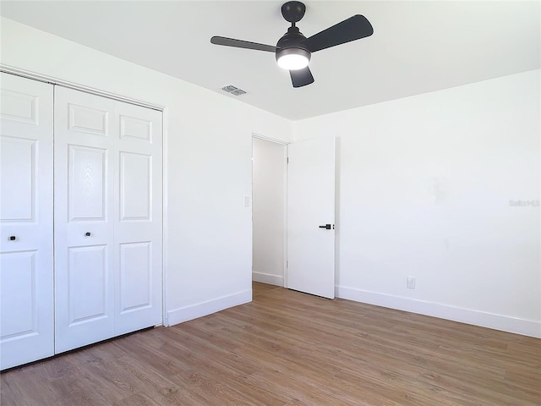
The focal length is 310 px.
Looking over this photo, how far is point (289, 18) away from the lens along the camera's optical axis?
199 cm

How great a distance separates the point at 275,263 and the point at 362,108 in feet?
8.29

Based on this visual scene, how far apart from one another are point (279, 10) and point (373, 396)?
2523 millimetres

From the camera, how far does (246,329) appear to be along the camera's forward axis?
9.84 feet

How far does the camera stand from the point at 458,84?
126 inches

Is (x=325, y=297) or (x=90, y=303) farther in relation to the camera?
(x=325, y=297)

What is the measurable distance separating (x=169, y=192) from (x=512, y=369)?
3.19 m

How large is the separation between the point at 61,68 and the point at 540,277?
4.50 meters

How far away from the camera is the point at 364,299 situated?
12.8ft

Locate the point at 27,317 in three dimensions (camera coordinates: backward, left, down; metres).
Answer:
(-2.26, 1.78, 0.84)

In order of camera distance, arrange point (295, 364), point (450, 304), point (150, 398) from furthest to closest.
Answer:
point (450, 304) → point (295, 364) → point (150, 398)

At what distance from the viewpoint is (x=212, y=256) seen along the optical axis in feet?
11.3

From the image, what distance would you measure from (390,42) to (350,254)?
2534mm

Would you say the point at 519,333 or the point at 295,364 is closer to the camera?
the point at 295,364

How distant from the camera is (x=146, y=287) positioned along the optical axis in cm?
294

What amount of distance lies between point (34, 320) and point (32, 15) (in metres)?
2.16

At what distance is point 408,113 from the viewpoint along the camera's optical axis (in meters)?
3.61

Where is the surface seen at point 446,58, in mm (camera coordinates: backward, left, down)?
(-2654, -1516, -1240)

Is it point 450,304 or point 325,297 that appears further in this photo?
point 325,297

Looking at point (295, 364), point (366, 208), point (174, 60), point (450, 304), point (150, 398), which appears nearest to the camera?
point (150, 398)

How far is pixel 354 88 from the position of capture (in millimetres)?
3332

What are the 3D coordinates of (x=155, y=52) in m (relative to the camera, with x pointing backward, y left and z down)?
(-2.59, 0.96, -1.27)

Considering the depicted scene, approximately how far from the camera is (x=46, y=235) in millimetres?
2355
